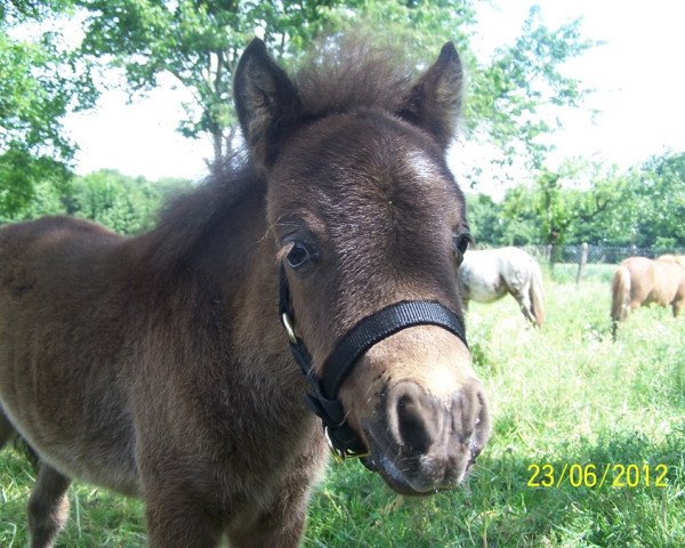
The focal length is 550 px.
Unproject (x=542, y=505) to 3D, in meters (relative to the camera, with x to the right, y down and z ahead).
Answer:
(1.33, 1.53, 3.64)

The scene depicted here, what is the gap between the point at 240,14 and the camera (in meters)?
15.1

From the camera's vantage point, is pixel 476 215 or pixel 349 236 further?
pixel 476 215

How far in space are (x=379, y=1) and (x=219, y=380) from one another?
45.0 feet

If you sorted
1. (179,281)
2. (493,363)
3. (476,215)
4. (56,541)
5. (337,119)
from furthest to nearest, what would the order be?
(476,215)
(493,363)
(56,541)
(179,281)
(337,119)

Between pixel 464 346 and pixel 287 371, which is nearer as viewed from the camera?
pixel 464 346

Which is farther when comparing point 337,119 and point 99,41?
point 99,41

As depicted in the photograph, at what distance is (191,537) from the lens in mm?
2219

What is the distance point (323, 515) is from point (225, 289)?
2.26 m

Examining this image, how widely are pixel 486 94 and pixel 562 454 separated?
44.9ft

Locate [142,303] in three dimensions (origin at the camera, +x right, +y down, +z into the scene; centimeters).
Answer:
(-99, 14, 271)

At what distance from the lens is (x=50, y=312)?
3.10 m

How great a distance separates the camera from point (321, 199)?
1831mm

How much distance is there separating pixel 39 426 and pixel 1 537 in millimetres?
1632

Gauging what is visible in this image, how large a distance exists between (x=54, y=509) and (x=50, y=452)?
98cm

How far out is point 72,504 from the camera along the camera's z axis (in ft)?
14.8

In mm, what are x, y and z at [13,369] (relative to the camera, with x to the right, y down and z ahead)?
(-1977, 572, 3297)

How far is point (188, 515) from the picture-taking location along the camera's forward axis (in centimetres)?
224

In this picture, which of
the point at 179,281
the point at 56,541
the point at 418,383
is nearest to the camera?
the point at 418,383

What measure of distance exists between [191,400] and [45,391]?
1.22 meters

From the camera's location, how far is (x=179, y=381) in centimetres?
234

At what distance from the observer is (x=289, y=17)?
48.2ft

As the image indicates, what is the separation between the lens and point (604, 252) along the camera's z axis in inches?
1098
